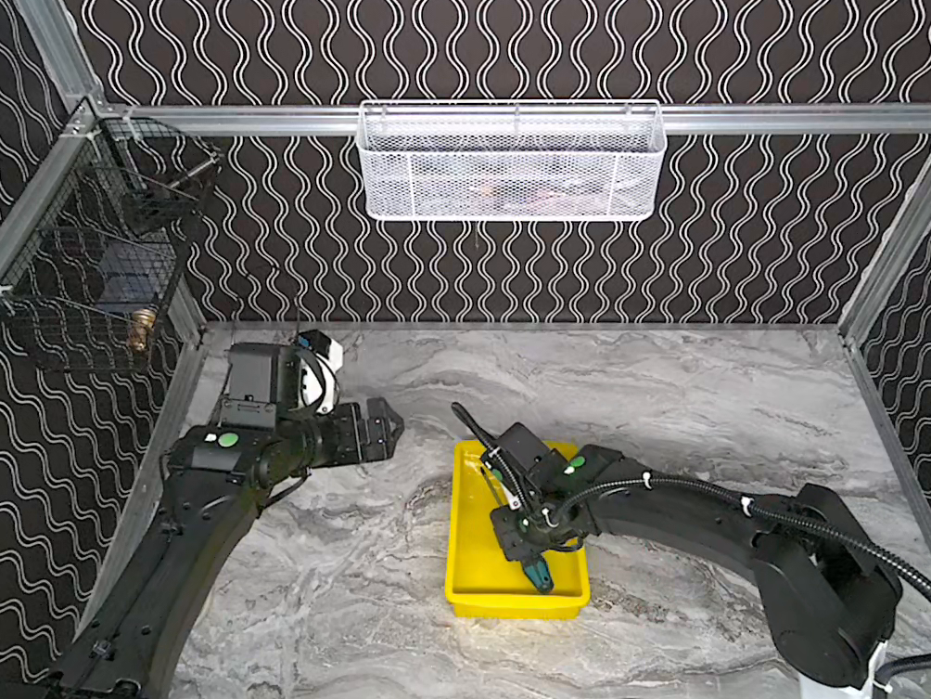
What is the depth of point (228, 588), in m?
0.927
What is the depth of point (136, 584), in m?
0.468
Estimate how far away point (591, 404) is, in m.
1.128
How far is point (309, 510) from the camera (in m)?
1.006
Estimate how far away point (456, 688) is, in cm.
85.0
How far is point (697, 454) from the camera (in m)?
1.072
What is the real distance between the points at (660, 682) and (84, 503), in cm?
78.7
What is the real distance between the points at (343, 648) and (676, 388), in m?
0.658
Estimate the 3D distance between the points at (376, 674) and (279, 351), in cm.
45.1
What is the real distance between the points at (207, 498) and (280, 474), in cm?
8.8
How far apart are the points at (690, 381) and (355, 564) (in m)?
0.614
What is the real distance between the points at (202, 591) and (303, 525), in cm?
48.5
